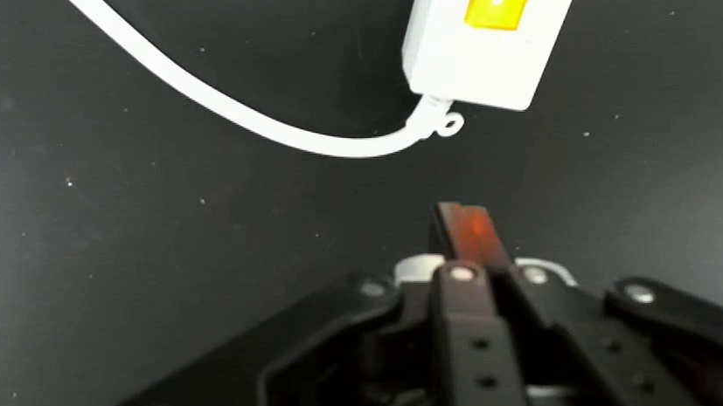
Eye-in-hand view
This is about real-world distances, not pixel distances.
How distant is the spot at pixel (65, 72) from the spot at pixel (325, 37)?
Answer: 11.7 centimetres
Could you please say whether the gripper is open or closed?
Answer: Closed
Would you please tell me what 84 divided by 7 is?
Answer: 12
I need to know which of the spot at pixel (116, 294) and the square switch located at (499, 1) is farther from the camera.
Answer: The spot at pixel (116, 294)
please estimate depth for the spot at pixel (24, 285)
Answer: 35.5 centimetres
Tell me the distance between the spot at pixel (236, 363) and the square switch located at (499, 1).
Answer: 17.4 centimetres
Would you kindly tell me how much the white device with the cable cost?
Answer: Can't tell from the photo
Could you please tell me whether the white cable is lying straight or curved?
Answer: Curved
